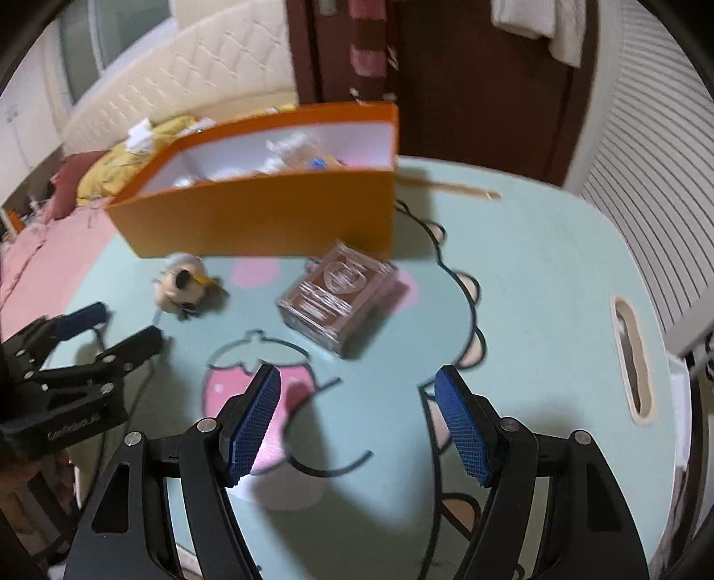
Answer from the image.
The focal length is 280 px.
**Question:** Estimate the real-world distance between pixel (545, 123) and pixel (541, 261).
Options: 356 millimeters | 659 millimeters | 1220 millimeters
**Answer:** 659 millimeters

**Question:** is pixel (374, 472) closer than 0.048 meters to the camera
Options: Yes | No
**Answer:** No

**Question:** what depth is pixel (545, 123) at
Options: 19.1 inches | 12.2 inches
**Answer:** 19.1 inches

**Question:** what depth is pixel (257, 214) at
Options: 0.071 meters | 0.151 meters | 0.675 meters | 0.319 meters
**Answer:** 0.151 meters

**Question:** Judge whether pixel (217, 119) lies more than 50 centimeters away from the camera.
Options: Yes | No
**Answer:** Yes

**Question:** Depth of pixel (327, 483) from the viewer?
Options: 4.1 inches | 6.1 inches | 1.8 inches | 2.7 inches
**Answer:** 4.1 inches

